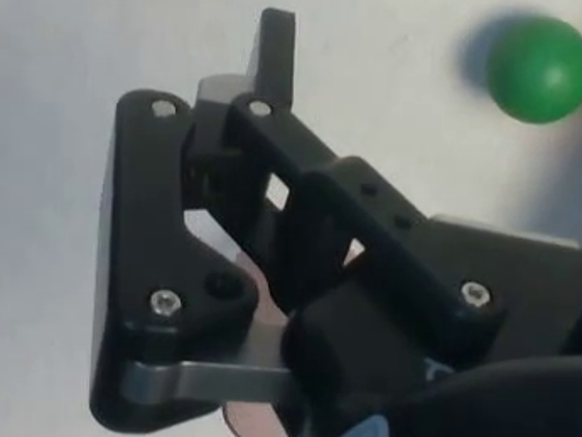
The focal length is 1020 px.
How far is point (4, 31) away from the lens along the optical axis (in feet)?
1.426

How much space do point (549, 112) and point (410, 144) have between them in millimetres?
75

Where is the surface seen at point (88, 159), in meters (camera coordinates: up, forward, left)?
(0.027, 0.474, 0.093)

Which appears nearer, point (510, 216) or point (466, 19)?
point (466, 19)

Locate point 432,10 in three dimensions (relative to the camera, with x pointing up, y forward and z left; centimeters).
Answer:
(8.7, 43.2, -6.0)

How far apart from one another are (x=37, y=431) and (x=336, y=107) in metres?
0.268

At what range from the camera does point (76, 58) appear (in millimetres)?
443

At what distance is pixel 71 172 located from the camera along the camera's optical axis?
0.479 meters

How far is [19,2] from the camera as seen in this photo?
427mm

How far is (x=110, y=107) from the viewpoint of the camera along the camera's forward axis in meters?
0.458

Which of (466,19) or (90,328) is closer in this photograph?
(466,19)

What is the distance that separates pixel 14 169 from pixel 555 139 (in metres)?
0.250

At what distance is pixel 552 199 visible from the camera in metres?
0.494

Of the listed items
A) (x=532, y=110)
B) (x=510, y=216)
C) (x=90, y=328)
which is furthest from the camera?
(x=90, y=328)

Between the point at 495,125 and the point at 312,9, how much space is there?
103mm

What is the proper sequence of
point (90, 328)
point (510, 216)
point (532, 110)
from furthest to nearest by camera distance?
point (90, 328) → point (510, 216) → point (532, 110)

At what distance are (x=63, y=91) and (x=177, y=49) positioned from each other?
0.055 metres

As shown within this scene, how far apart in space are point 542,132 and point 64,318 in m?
0.258

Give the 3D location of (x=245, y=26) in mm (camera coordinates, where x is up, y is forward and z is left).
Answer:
(81, 435, 19)

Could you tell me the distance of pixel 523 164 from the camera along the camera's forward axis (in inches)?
18.94

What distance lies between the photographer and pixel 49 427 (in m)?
0.585

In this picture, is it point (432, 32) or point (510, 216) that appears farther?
point (510, 216)

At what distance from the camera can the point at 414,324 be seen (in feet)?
0.472
